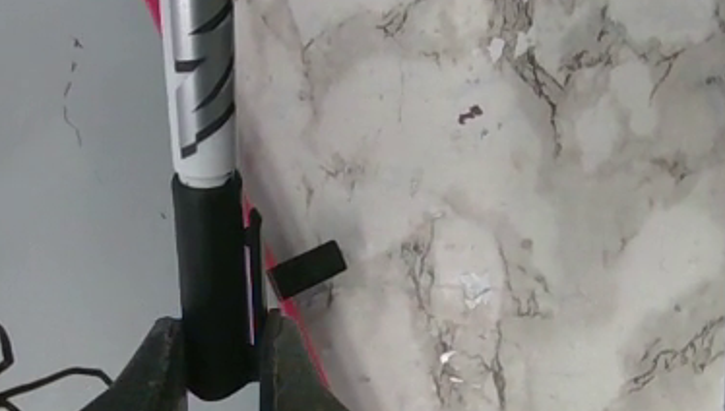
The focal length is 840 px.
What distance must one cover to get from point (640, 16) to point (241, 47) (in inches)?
6.03

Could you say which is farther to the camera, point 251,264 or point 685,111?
point 685,111

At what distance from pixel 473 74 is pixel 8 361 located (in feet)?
0.642

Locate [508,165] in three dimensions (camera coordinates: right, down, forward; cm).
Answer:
(5.4, -1.5, 32.4)

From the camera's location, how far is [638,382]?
0.316m

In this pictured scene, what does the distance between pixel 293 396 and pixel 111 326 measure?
18.9 cm

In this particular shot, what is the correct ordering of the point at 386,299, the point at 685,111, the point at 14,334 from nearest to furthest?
the point at 14,334, the point at 685,111, the point at 386,299

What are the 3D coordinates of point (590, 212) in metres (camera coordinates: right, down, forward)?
(0.082, 0.003, 0.317)

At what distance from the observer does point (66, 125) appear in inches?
11.49

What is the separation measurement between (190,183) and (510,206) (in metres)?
0.218

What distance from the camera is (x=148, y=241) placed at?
294 mm

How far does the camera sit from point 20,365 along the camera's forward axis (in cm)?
25.6

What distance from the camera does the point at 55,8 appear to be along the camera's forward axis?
0.999 feet

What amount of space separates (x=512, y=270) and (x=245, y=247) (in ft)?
0.690

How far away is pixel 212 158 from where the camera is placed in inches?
4.74

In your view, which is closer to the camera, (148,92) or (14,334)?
(14,334)

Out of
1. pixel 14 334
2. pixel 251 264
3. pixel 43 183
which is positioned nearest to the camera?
pixel 251 264

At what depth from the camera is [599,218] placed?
317 mm

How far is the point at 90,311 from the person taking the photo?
275 mm

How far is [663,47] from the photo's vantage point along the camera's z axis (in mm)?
309

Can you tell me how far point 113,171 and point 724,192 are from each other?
0.706ft

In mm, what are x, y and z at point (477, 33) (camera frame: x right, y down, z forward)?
(42, -64, 324)
